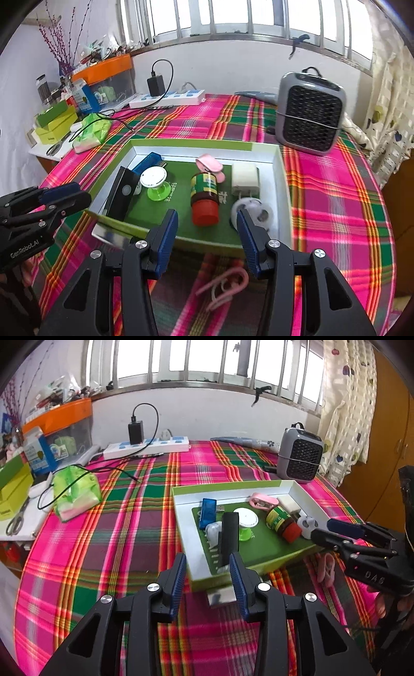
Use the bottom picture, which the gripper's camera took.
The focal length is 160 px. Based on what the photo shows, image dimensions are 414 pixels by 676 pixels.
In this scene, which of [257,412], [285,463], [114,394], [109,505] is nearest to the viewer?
[109,505]

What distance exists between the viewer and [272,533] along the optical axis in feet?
0.732

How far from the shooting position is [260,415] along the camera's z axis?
57.3 cm

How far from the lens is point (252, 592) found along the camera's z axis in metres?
0.075

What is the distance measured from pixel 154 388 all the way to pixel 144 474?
40.9 cm

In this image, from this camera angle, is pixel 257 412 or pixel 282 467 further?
pixel 257 412

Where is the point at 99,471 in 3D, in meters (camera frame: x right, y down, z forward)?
(-0.266, -0.111, 0.322)

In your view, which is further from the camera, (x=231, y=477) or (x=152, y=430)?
(x=152, y=430)

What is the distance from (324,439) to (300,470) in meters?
0.423

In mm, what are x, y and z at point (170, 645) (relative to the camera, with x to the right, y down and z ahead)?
(-34, 125, 112)

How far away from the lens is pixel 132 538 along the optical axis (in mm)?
200

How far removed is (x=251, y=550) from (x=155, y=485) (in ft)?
0.676

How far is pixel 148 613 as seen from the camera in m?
0.058

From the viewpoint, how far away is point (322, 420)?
0.484m

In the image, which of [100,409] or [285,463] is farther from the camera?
[100,409]

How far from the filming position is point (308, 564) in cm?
18.6

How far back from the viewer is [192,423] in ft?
1.856

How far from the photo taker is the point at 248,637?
0.122 meters

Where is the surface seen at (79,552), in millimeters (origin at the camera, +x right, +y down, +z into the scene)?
(-181, 52, 170)

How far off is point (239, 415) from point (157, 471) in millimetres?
477

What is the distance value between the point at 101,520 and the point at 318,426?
1027 millimetres

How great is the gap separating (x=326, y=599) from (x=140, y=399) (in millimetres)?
756

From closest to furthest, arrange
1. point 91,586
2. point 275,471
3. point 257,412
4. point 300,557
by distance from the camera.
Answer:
point 91,586 → point 300,557 → point 275,471 → point 257,412
